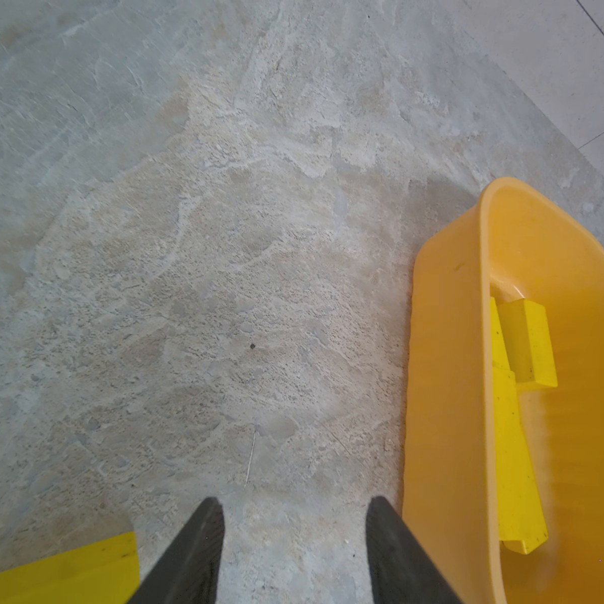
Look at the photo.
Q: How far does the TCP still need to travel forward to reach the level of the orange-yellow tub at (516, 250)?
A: 18.9 cm
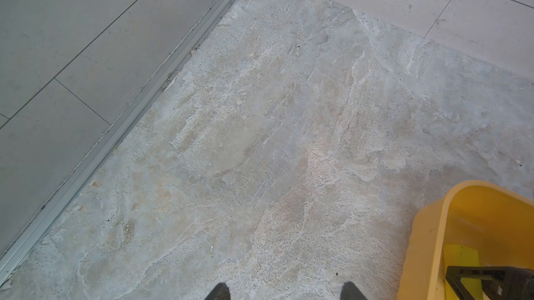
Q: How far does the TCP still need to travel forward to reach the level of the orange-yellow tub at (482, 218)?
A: 13.2 cm
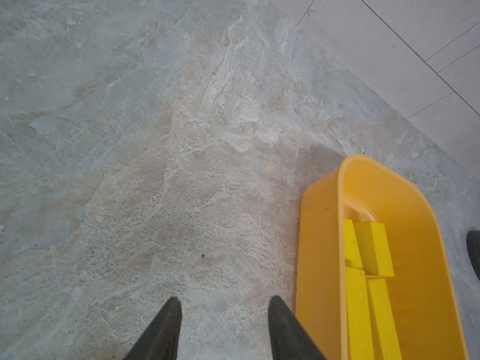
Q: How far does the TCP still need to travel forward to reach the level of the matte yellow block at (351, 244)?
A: 11.6 cm
